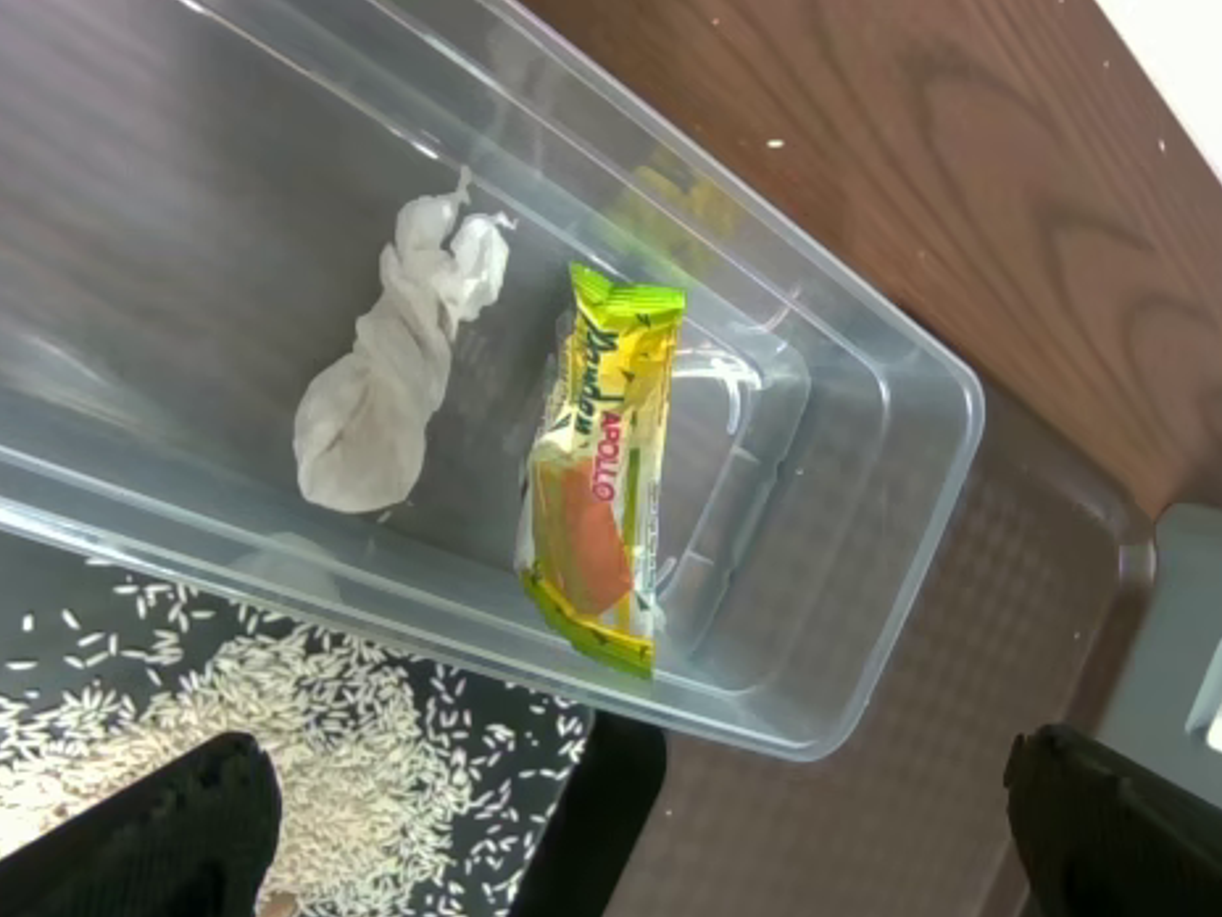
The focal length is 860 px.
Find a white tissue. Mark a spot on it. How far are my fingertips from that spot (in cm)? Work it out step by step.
Where the fingertips would meet: at (627, 776), depth ≈ 9.5 cm
White tissue: at (375, 393), depth ≈ 24.7 cm
Forward = object depth - fingertip depth = 24.7 - 9.5 = 15.2 cm
Right of the fingertips ≈ -7.4 cm
Down from the fingertips ≈ -5.7 cm
Straight-line distance = sqrt(forward^2 + right^2 + down^2) = sqrt(15.2^2 + (-7.4)^2 + (-5.7)^2) = 17.8 cm
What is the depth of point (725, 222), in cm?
23.2
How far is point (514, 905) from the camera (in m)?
0.333
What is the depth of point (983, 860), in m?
0.488
